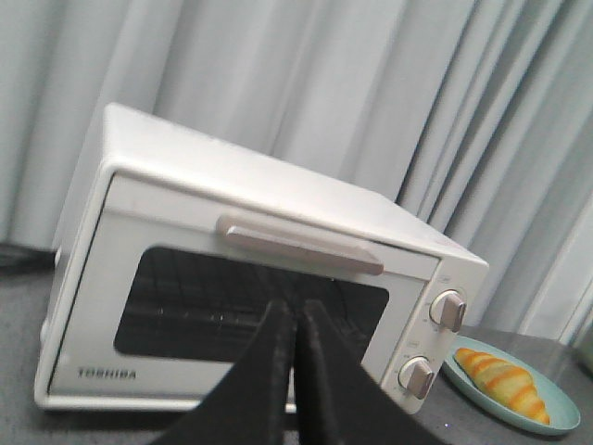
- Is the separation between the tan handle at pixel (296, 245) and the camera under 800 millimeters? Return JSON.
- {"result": true}
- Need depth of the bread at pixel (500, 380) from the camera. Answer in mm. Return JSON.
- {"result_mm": 615}
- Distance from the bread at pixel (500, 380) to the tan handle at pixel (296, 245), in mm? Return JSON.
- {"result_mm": 446}
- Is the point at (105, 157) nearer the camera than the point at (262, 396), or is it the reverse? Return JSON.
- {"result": "point at (262, 396)"}
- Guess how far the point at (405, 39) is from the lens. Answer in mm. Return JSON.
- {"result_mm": 667}
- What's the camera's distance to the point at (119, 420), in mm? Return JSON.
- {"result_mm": 374}
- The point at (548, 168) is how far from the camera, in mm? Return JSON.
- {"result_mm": 812}
